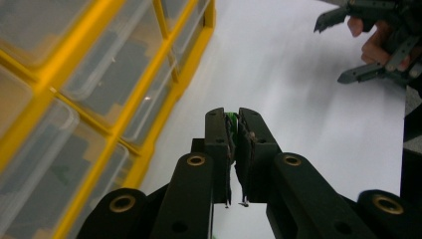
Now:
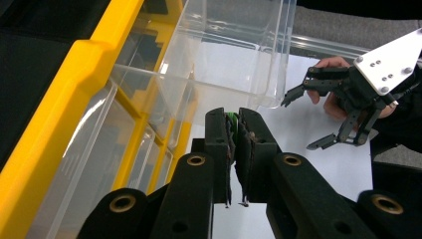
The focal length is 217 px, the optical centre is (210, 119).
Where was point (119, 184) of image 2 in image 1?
[99, 7]
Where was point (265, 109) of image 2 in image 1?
[288, 52]
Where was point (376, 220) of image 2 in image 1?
on the gripper
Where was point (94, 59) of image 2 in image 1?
out of view
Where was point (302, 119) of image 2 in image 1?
[329, 69]
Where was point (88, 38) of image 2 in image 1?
out of view
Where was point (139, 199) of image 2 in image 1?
on the gripper
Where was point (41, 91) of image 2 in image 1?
out of view
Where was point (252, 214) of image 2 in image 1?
hidden
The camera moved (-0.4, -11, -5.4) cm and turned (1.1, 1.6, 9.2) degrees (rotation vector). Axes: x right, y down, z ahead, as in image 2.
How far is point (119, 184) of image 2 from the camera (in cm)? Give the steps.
In image 1: (99, 7)
Lens distortion: small
Without the rotation = (99, 7) rotated by (-1.1, -1.6, -9.2) degrees = (76, 30)
Shift in y = 30 − 184 = -154 px
Pixels from centre = 30 − 119 = -89 px
Depth = (focal length × move down − pixels from centre × move ahead) ÷ shift = (217 × (-11) − (-89) × (-5.4)) ÷ (-154) = (-2387 − 480.6) ÷ (-154) = -2867.6 ÷ (-154) = 18.6 cm
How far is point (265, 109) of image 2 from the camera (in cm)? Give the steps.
In image 1: (288, 52)
Lens distortion: small
Without the rotation = (288, 52) rotated by (-1.1, -1.6, -9.2) degrees = (270, 46)
Shift in y = 46 − 109 = -63 px
Pixels from centre = 46 − 119 = -73 px
Depth = (focal length × move down − pixels from centre × move ahead) ÷ shift = (217 × (-11) − (-73) × (-5.4)) ÷ (-63) = (-2387 − 394.2) ÷ (-63) = -2781.2 ÷ (-63) = 44.1 cm
